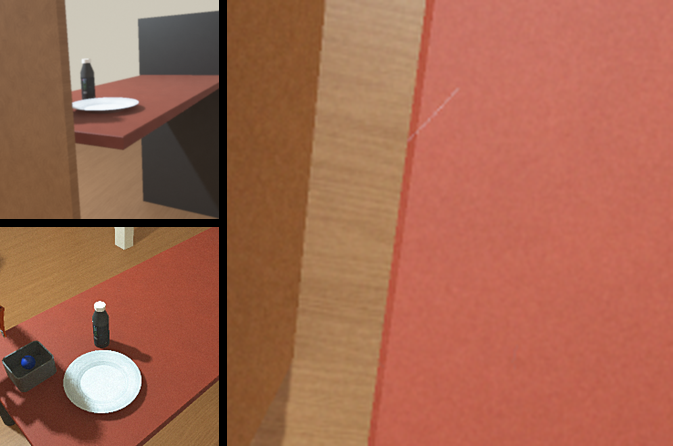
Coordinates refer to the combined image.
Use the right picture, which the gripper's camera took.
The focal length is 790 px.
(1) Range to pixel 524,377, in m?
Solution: 0.200 m.
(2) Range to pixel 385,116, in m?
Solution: 1.091 m.
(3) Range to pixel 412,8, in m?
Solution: 1.057 m.
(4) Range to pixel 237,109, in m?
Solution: 0.702 m.
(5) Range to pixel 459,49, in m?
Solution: 0.181 m.
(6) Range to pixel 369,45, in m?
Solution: 1.070 m.
